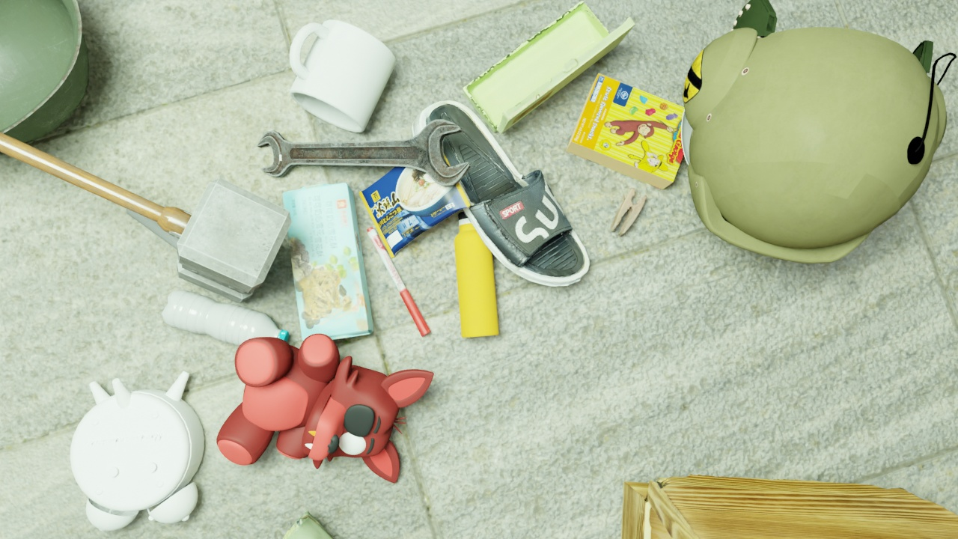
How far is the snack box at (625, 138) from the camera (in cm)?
81.3
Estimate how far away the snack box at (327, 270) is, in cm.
78.0
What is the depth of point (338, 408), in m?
0.674
